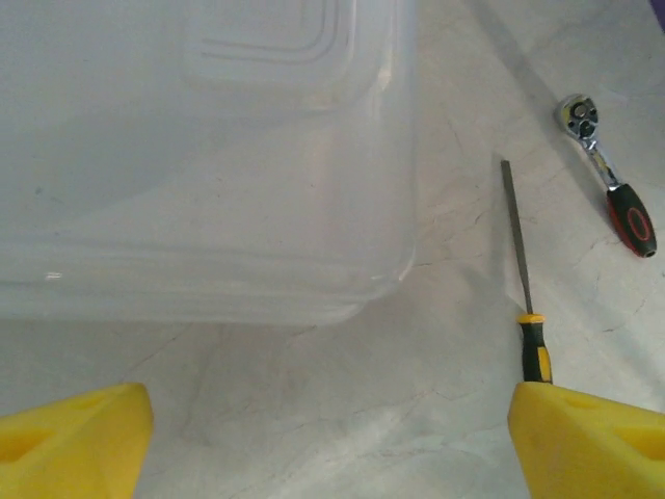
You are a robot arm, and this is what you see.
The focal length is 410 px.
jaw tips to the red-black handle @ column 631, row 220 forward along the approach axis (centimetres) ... 23.6
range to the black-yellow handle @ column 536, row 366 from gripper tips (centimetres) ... 24.0
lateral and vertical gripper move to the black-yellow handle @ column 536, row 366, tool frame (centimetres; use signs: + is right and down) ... +14.4, +12.2
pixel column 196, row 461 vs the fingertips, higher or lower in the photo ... lower
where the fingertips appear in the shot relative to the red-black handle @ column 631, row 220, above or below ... below
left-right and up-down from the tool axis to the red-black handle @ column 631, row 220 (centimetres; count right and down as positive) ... +24.7, +4.9
